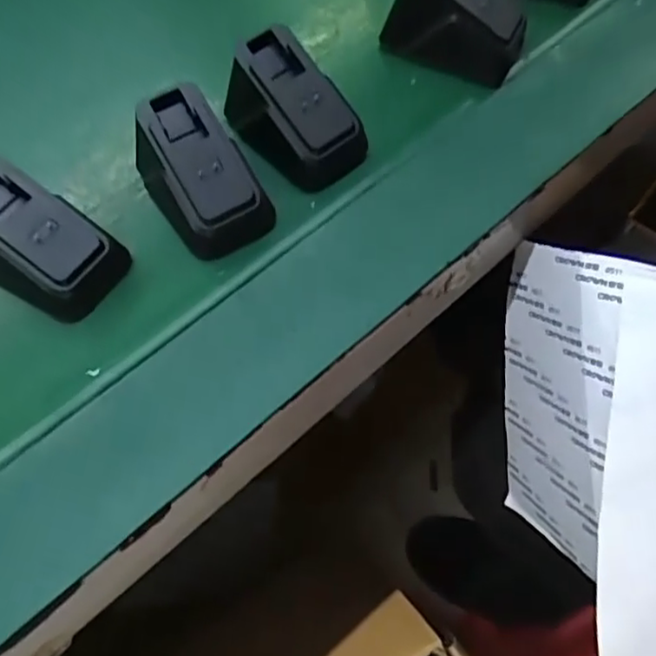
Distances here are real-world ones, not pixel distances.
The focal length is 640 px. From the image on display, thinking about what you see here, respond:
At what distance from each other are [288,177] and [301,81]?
0.043 metres

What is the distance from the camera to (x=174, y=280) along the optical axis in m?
0.280

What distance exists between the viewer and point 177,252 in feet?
0.947

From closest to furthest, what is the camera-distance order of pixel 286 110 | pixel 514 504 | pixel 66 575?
1. pixel 66 575
2. pixel 286 110
3. pixel 514 504

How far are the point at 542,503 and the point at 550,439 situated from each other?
0.043 metres

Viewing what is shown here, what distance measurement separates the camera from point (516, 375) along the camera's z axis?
34.6 cm

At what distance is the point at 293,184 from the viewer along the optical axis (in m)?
0.303

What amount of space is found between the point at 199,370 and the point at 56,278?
0.068 meters

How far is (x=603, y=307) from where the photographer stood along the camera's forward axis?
0.960ft

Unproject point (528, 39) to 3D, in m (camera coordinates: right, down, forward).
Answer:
(0.103, -0.147, 0.326)

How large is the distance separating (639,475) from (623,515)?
0.059 feet

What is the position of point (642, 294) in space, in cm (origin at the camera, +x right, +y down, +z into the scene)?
(14.0, -1.5, 28.4)

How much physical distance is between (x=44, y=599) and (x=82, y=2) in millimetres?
635

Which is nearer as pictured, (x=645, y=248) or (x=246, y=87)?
(x=246, y=87)

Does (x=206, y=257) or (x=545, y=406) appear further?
(x=545, y=406)

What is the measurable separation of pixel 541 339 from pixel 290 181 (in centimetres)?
14.9

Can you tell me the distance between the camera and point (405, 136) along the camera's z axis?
0.318 meters

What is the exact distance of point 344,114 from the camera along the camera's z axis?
0.958 feet

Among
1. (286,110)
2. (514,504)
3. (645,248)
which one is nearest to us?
(286,110)

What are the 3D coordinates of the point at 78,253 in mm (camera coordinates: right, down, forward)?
(-103, -31, 263)

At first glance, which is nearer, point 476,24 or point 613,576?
point 613,576

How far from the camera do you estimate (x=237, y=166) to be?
11.00 inches

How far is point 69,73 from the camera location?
28.59 inches
